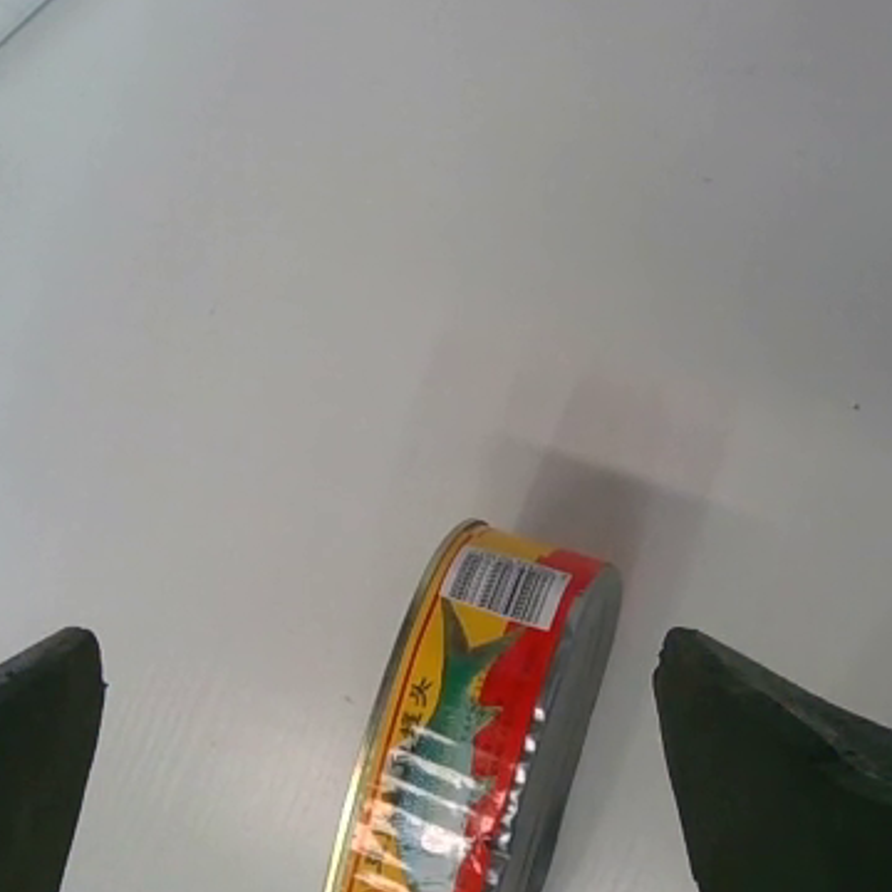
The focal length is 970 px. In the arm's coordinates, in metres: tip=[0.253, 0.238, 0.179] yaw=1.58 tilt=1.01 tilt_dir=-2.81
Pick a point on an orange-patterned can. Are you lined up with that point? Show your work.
Orange-patterned can: at (467, 766)
Going straight down, the gripper lands at: (570, 618)
Offset right in the picture ≈ -0.024 m
Offset up in the picture ≈ -0.038 m
Picture right, in the arm's axes = (cos(yaw), sin(yaw)) = (cos(1.58), sin(1.58)) = (-0.009, 1.000)
Picture up, in the arm's axes = (-sin(yaw), cos(yaw)) = (-1.000, -0.009)
Move = offset right · picture right + offset up · picture up = -0.024 · (-0.009, 1.000) + (-0.038) · (-1.000, -0.009) = (0.038, -0.024) m
New position = tip + move = (0.253, 0.238) + (0.038, -0.024) = (0.291, 0.214) m
Distance to move = √(0.038² + (-0.024)²) = 0.045 m
Lined up (within 0.02 m)? 0.045 ≥ 0.02, so no
